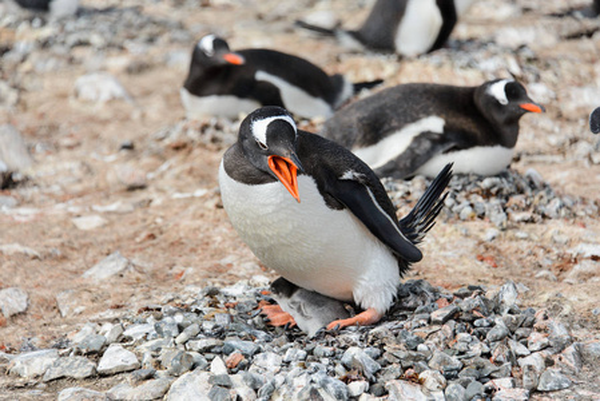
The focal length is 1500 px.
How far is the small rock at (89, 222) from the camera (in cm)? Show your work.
Edges: (73, 224), (106, 220)
True size ≈ 24.0 cm
Apparent size = sqrt((106 - 73)^2 + (224 - 220)^2) = 33 px
Depth = focal length * true size / apparent size = 1500 * 24.0 / 33 = 1090.9 cm
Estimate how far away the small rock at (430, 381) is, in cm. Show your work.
Edges: (419, 379), (446, 379)
True size ≈ 9.7 cm
Apparent size = 446 - 419 = 27 px
Depth = focal length * true size / apparent size = 1500 * 9.7 / 27 = 538.9 cm
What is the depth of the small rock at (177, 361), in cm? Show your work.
Edges: (161, 362), (194, 362)
True size ≈ 12.6 cm
Apparent size = 194 - 161 = 33 px
Depth = focal length * true size / apparent size = 1500 * 12.6 / 33 = 572.7 cm
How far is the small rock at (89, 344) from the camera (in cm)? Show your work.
Edges: (76, 343), (106, 343)
True size ≈ 12.6 cm
Apparent size = 106 - 76 = 30 px
Depth = focal length * true size / apparent size = 1500 * 12.6 / 30 = 630.0 cm
